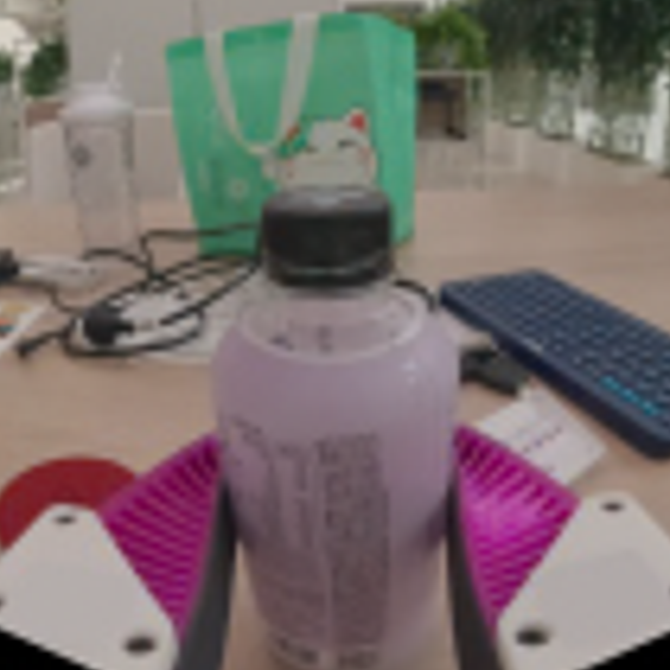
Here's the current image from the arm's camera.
Of pixel x=188, y=226 and the red coaster at x=60, y=494, which sits deeper in the scene? Pixel x=188, y=226.
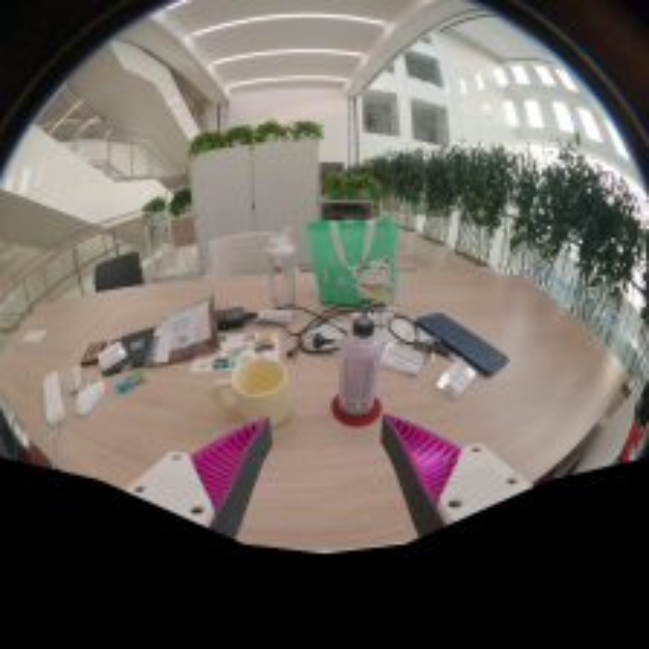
Of the cup at x=262, y=383 and the bottle at x=360, y=369, which sits deeper in the scene? The cup.
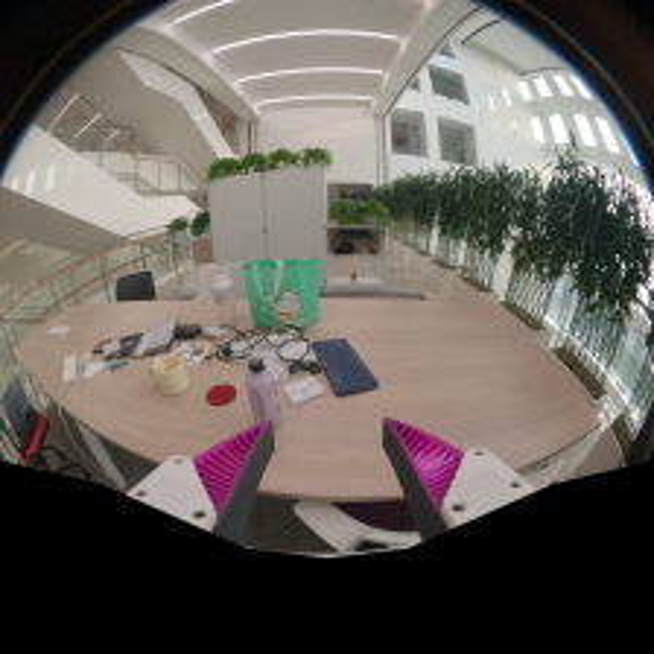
Of the long light wooden counter at x=483, y=366 and the green container at x=284, y=290, which sits deeper in the scene? The green container.
